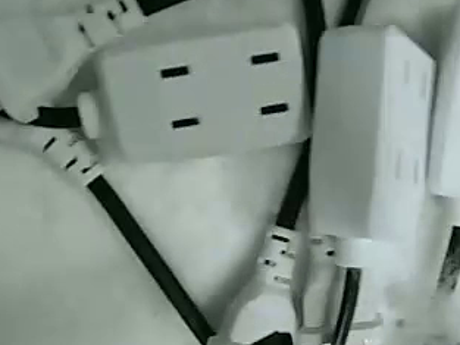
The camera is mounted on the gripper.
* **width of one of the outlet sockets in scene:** 0.028 metres
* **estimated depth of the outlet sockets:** 0.161 metres
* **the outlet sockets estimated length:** 0.049 metres
